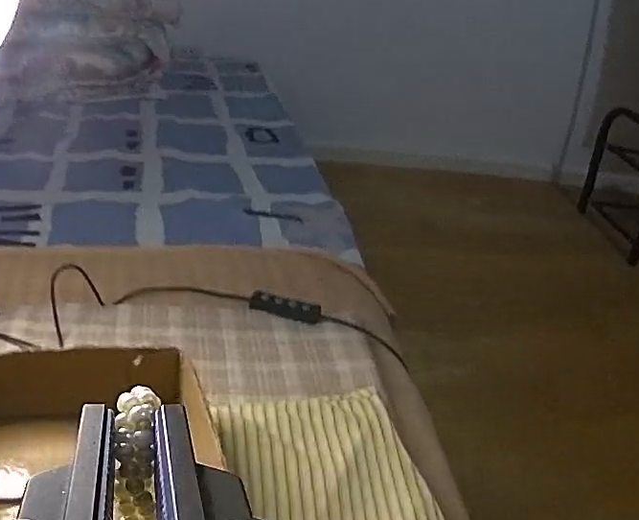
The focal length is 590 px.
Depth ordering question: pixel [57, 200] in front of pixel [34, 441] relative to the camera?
No.

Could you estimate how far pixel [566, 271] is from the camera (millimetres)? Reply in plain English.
I'd estimate 1511 mm.

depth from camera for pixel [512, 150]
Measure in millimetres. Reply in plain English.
It's 1974 mm away.

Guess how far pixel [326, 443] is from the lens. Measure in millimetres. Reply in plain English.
Estimated at 431 mm.

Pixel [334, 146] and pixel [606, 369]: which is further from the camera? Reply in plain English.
Pixel [334, 146].

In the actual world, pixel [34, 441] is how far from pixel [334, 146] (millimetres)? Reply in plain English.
~1560 mm

